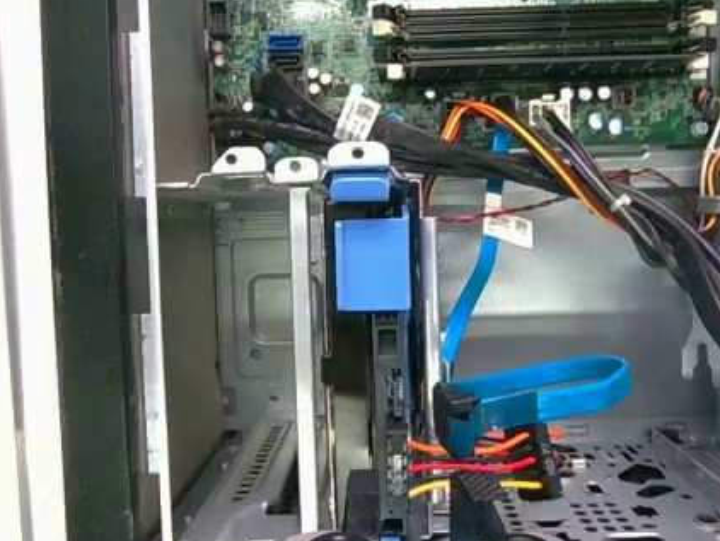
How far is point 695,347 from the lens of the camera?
0.29m

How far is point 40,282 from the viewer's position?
14.36 inches

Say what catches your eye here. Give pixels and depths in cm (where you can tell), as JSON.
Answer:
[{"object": "blue data cable", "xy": [531, 395]}, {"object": "disk", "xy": [384, 335], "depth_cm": 20.2}]

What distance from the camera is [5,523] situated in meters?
0.38

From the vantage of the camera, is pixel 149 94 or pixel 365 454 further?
pixel 365 454

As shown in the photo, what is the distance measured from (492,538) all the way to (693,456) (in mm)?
242

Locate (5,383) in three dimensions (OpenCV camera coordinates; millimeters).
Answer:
(-191, 61, 370)

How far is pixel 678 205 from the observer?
0.33 metres

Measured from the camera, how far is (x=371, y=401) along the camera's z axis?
0.20 meters

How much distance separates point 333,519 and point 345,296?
0.224 ft

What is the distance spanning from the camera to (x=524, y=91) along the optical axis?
321 mm

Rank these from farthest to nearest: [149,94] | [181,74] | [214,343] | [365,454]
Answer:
[214,343] → [181,74] → [365,454] → [149,94]

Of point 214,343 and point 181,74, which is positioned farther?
point 214,343

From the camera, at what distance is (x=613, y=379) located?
208 millimetres

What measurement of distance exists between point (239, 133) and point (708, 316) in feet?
0.72

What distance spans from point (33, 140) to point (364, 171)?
24.5cm

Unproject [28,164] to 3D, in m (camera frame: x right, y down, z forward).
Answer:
(-0.177, -0.057, 0.361)

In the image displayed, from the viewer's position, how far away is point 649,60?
11.98 inches
